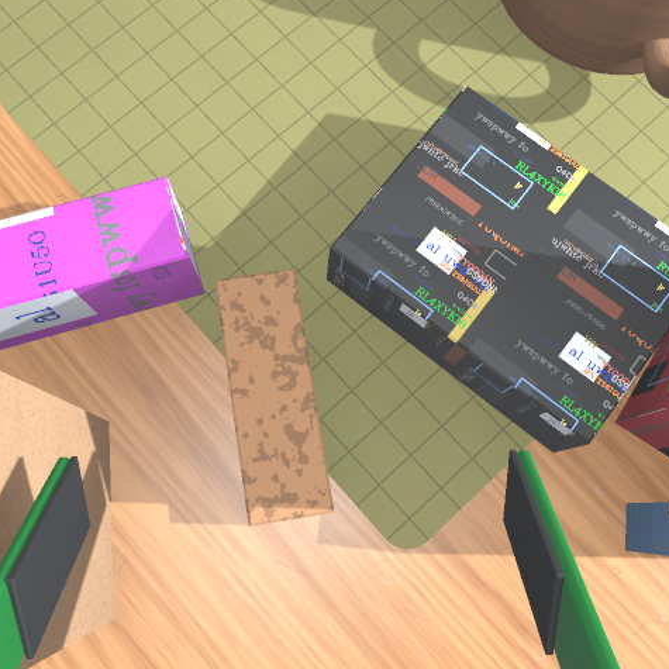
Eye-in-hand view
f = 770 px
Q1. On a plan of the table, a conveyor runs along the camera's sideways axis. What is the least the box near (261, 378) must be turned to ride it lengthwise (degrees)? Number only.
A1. 80

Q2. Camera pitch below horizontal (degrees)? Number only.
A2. 77

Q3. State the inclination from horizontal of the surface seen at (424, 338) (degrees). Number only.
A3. 90

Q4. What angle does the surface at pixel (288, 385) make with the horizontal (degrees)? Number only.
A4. 0

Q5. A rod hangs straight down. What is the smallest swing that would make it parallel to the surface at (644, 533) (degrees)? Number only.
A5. 0

